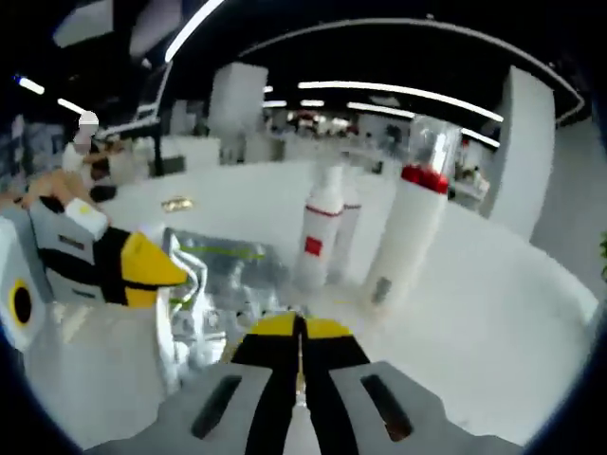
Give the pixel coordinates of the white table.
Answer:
[494,314]

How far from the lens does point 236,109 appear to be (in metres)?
3.684

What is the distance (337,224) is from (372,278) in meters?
0.057

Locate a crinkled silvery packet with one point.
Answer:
[224,284]

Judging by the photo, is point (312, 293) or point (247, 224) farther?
point (247, 224)

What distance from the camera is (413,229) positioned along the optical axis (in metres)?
0.128

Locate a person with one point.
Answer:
[82,152]

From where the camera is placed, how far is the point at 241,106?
3721mm

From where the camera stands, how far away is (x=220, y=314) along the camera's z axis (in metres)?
0.144

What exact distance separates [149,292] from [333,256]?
16.6 centimetres

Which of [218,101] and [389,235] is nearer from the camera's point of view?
[389,235]

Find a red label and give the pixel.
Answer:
(313, 245)

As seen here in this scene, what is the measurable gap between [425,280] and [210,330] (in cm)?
25.4

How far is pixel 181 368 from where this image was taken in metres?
0.097

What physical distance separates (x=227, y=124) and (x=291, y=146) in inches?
74.37

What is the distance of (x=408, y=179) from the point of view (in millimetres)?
125

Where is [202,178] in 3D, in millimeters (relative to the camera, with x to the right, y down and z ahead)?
(-283, -138, 520)

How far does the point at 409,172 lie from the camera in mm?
125

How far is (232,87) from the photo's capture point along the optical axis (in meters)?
3.409

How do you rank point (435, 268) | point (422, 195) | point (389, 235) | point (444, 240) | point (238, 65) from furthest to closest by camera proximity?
1. point (238, 65)
2. point (444, 240)
3. point (435, 268)
4. point (389, 235)
5. point (422, 195)

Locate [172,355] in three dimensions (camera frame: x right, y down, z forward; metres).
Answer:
(-0.095, 0.095, 0.103)
